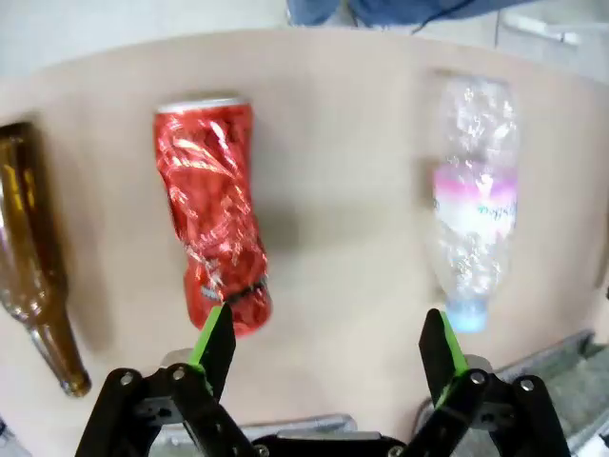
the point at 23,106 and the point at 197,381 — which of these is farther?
the point at 23,106

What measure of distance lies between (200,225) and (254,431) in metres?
0.224

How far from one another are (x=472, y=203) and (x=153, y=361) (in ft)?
0.829

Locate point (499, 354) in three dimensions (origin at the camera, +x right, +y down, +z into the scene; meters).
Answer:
(0.200, 0.124, 0.300)

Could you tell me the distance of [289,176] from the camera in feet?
0.677

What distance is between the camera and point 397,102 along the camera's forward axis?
198 millimetres

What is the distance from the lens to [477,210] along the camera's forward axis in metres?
0.182

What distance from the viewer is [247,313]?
18.4 centimetres

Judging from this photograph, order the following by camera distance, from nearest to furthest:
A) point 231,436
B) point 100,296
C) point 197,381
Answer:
point 231,436
point 197,381
point 100,296

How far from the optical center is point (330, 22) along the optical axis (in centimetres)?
85.8

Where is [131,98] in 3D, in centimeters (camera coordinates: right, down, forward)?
(-10.2, -7.9, 17.5)

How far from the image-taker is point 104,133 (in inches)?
7.06

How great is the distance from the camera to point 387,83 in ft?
0.634

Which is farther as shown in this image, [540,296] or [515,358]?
[515,358]

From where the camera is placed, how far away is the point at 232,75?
0.592ft

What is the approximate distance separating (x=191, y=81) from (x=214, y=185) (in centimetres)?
7.4

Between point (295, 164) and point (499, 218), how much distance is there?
0.128 metres
